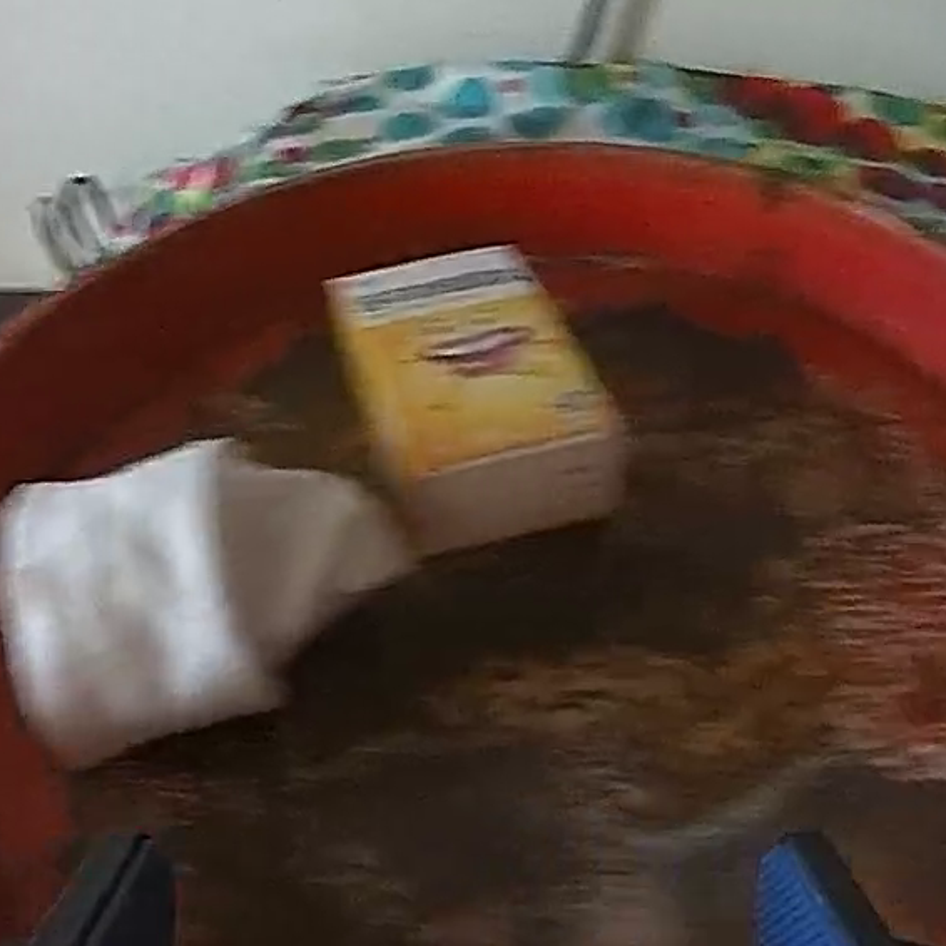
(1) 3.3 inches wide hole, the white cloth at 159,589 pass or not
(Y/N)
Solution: Y.
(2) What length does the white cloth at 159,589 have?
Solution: 3.4 inches.
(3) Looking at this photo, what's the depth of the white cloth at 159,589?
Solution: 7.8 inches.
